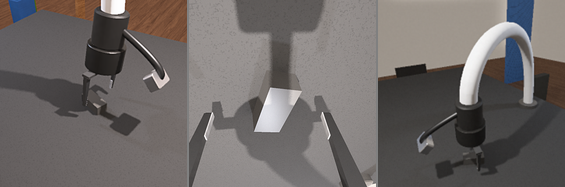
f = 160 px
<question>Depth reading at the block seen at column 275, row 101, in inches?</question>
<answer>5.6 inches</answer>
<question>i need the depth for pixel column 315, row 181
Use inches.</question>
<answer>17.1 inches</answer>
<question>camera to pixel column 233, row 58 distance pls
Use inches.</question>
<answer>5.1 inches</answer>
<question>what is distance of pixel column 355, row 74 to the camera
Use inches.</question>
<answer>6.8 inches</answer>
<question>Looking at this photo, is pixel column 313, row 58 or pixel column 333, row 106 farther from where the picture was taken?</question>
<answer>Pixel column 333, row 106</answer>
<question>Depth to pixel column 201, row 5, please. Use inches.</question>
<answer>3.9 inches</answer>
<question>Looking at this photo, what's the depth of pixel column 288, row 43, in inches?</question>
<answer>5.2 inches</answer>
<question>What's the distance between the block seen at column 275, row 101 and pixel column 315, row 181, in inches?</question>
<answer>15.0 inches</answer>
